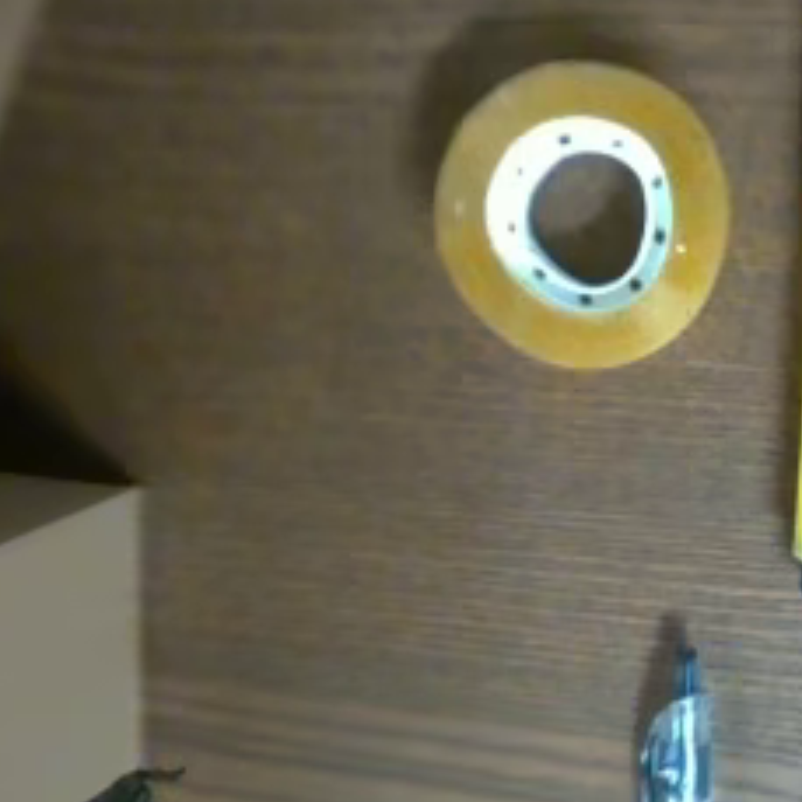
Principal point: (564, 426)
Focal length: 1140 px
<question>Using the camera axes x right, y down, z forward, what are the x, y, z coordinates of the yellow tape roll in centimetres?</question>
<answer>[0.1, -5.8, 20.8]</answer>
